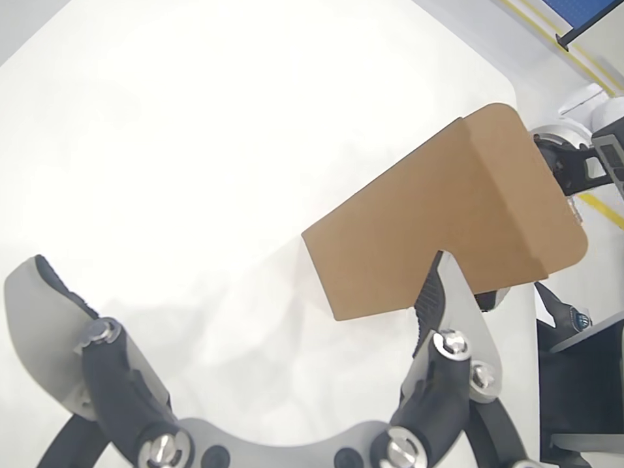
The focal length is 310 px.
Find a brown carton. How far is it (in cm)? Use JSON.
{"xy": [476, 194], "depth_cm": 14.8}
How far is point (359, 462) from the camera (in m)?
0.06
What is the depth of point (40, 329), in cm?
8.0
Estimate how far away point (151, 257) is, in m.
0.22
